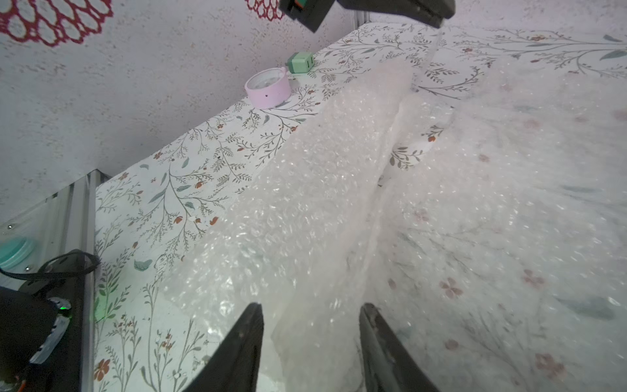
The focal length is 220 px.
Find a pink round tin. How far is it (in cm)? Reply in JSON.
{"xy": [268, 88], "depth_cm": 39.3}
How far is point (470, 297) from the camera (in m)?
0.161
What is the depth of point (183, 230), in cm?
27.2
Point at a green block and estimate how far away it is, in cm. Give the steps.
Position in the image: (300, 63)
Opposite edges: (286, 64), (313, 61)
Size in the image = sqrt((313 - 286)**2 + (64 - 61)**2) = 27 px
True size ~ 5.9 cm
Depth = focal length * true size / size in the image = 220 * 5.9 / 27 = 48.1 cm
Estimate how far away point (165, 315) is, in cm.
20.8
